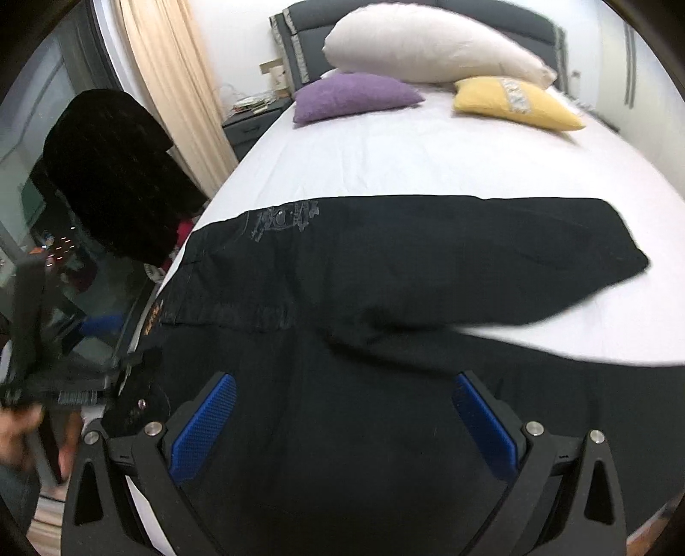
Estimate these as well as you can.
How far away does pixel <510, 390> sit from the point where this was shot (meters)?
The depth is 0.17 meters.
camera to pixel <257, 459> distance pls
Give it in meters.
Pixel <257, 459> sits about 0.17 meters away.
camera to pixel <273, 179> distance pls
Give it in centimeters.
Roughly 45 centimeters from the viewpoint.
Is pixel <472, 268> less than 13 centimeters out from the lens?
No.
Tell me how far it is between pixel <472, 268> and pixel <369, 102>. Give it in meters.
Roughly 0.64 meters.
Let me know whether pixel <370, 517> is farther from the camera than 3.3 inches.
Yes.
